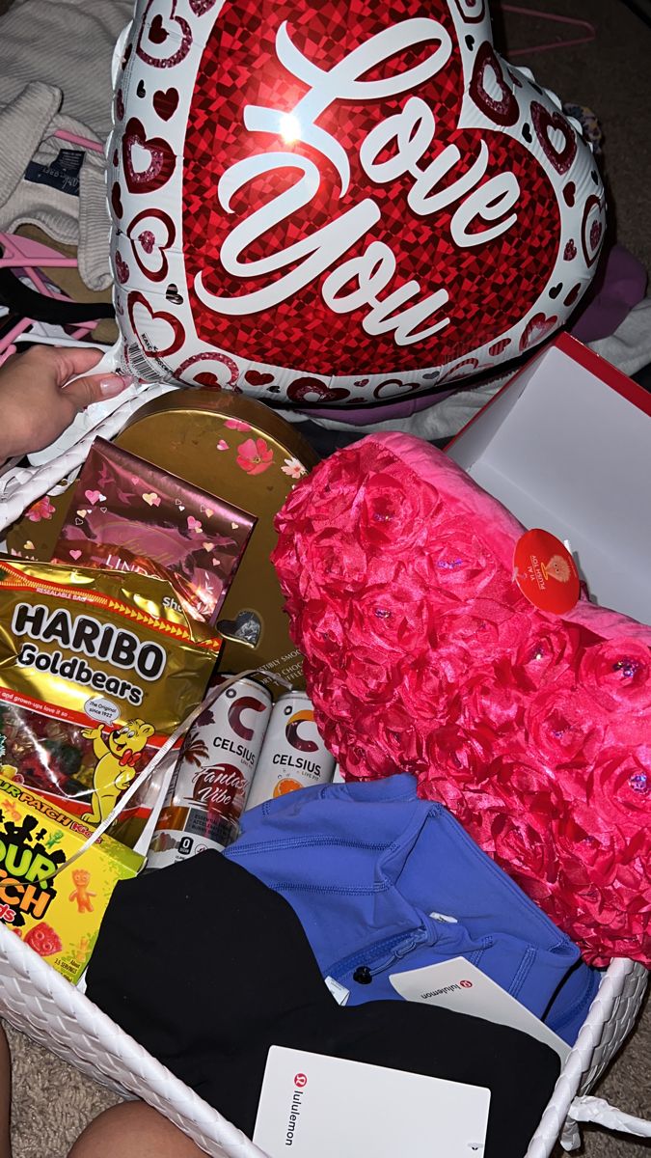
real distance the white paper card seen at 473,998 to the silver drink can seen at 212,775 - 267 mm
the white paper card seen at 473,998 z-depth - 932 mm
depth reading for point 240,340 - 1024 mm
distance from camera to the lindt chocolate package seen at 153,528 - 1115 mm
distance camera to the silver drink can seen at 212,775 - 1094 mm
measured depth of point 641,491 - 1110 mm
